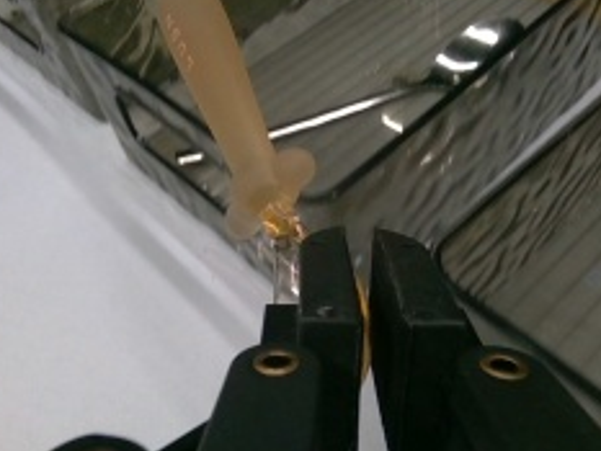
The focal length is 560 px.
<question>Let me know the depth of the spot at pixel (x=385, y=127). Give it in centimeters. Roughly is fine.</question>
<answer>28 cm</answer>
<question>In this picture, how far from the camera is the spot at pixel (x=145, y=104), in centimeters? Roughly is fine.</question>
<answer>21 cm</answer>
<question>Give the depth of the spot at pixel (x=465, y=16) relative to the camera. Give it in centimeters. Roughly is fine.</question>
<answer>33 cm</answer>
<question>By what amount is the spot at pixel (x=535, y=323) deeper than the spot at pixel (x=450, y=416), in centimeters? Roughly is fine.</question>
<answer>13 cm</answer>
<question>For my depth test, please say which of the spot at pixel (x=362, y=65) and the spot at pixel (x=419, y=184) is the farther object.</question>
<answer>the spot at pixel (x=362, y=65)</answer>
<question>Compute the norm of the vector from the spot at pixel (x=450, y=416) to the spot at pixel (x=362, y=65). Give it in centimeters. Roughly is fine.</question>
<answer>26 cm</answer>
